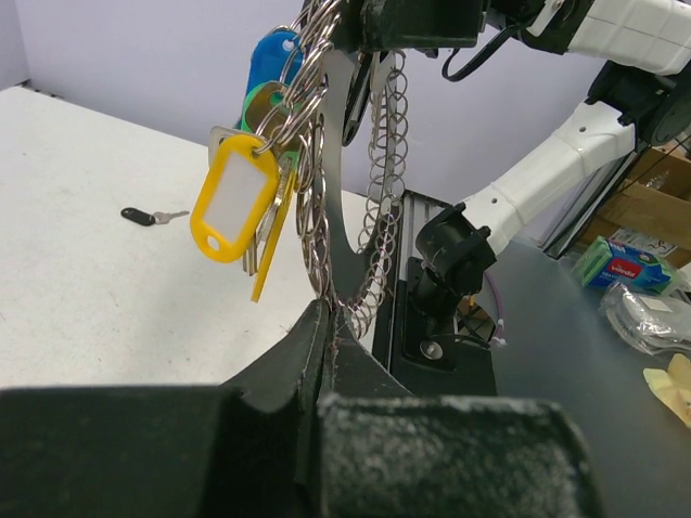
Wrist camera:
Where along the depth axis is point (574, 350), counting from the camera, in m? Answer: 0.619
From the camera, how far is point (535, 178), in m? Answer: 0.471
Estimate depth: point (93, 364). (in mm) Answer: 404
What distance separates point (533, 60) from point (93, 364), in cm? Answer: 70.7
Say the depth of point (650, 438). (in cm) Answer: 53.0
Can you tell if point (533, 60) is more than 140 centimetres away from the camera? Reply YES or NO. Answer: NO
